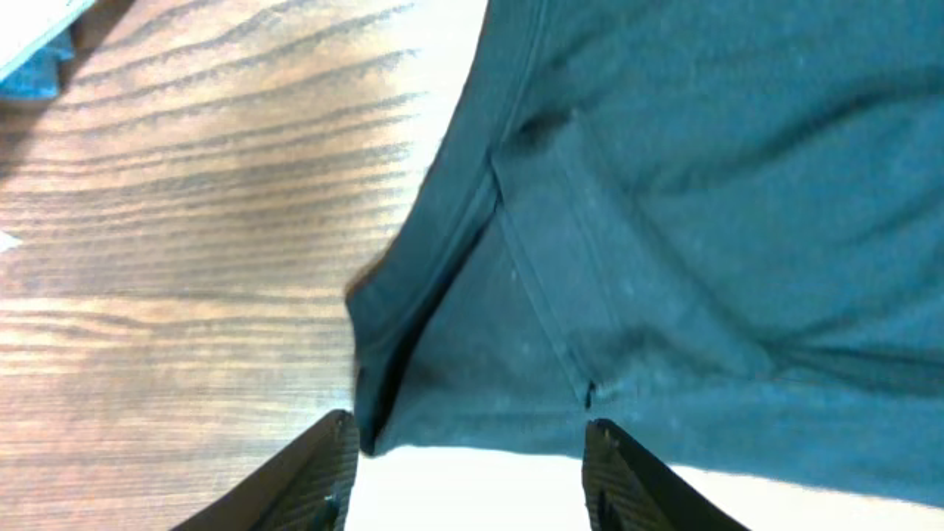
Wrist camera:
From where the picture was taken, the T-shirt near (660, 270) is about 20.9 cm away.
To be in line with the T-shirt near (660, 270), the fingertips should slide 8.2 cm to the right.
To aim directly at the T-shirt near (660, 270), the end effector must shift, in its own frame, down.
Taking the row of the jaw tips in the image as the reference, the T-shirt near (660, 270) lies above it.
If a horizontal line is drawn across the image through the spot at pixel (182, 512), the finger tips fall above it.
